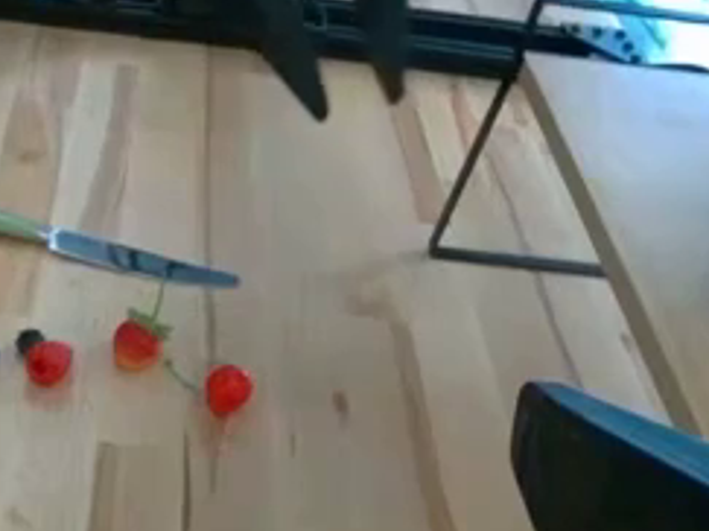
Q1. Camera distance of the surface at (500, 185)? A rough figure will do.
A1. In this image, the depth of the surface at (500, 185) is roughly 708 millimetres.

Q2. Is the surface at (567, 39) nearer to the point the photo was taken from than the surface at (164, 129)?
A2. No

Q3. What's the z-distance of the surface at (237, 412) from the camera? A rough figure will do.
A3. Seen from the camera, the surface at (237, 412) lies at a depth of 494 millimetres.

